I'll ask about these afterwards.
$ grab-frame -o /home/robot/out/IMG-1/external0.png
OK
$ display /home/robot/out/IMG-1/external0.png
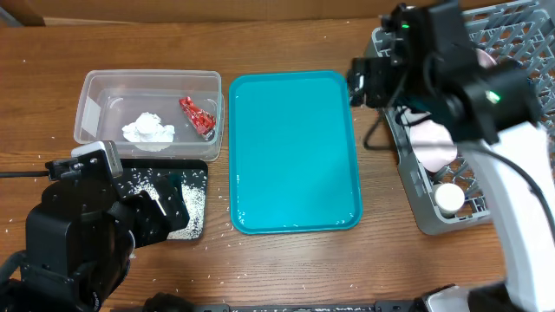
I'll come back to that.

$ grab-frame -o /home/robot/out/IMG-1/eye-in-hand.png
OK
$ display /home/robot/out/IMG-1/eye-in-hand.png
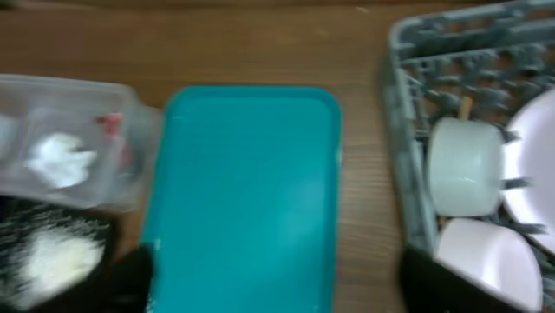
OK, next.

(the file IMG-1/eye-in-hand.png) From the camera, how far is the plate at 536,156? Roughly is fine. 0.34m.
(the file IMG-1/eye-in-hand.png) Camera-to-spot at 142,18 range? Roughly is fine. 0.58m.
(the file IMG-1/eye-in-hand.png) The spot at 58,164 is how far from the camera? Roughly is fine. 0.50m.
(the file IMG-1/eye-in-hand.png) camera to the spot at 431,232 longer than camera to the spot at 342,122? Nope.
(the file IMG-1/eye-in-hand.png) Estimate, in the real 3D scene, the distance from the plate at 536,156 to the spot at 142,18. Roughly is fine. 0.70m.
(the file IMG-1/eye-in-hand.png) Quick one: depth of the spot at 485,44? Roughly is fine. 0.39m.
